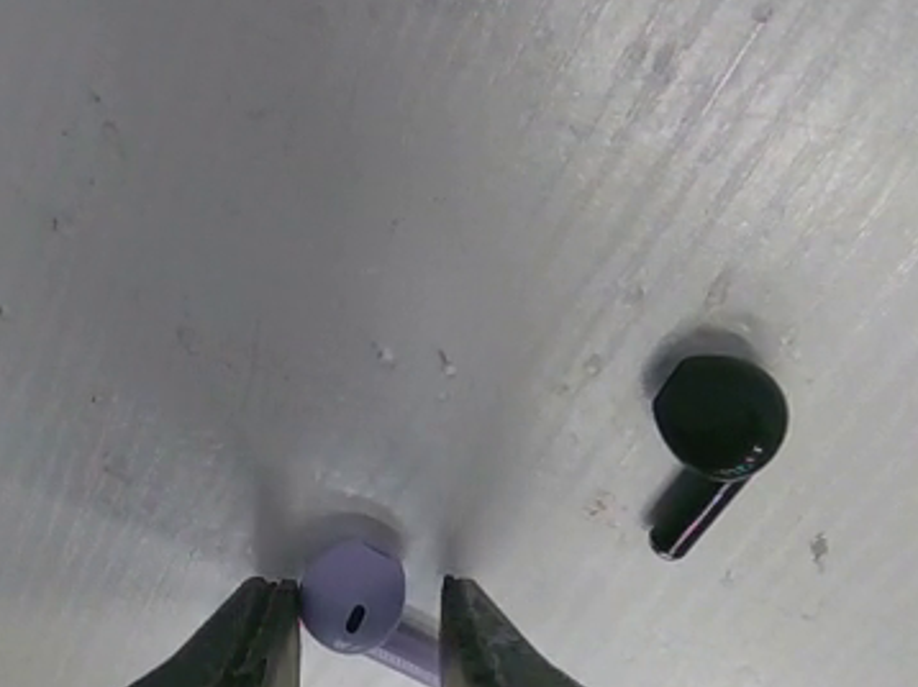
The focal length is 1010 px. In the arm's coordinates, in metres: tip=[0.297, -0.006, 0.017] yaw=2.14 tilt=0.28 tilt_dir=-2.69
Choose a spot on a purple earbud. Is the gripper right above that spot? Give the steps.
Purple earbud: at (355, 616)
Going straight down, the gripper lands at: (365, 596)
Error right in the picture ≈ -0.002 m
Error up in the picture ≈ -0.001 m
Picture right, in the arm's axes = (cos(yaw), sin(yaw)) = (cos(2.14), sin(2.14)) = (-0.539, 0.842)
Picture up, in the arm's axes = (-sin(yaw), cos(yaw)) = (-0.842, -0.539)
Move = error right × picture right + error up × picture up = -0.002 × (-0.539, 0.842) + (-0.001) × (-0.842, -0.539) = (0.002, -0.001) m
Goal = tip + move = (0.297, -0.006) + (0.002, -0.001) = (0.299, -0.007) m
Distance to move = √(0.002² + (-0.001)²) = 0.002 m
Lined up (within 0.02 m)? 0.002 < 0.02, so yes
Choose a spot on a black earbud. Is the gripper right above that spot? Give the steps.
Black earbud: at (719, 406)
Going straight down, the gripper lands at: (365, 596)
Error right in the picture ≈ 0.045 m
Error up in the picture ≈ 0.034 m
Picture right, in the arm's axes = (cos(yaw), sin(yaw)) = (cos(2.14), sin(2.14)) = (-0.539, 0.842)
Picture up, in the arm's axes = (-sin(yaw), cos(yaw)) = (-0.842, -0.539)
Move = error right × picture right + error up × picture up = 0.045 × (-0.539, 0.842) + 0.034 × (-0.842, -0.539) = (-0.053, 0.020) m
Goal = tip + move = (0.297, -0.006) + (-0.053, 0.020) = (0.244, 0.014) m
Distance to move = √((-0.053)² + 0.020²) = 0.057 m
Lined up (within 0.02 m)? 0.057 ≥ 0.02, so no
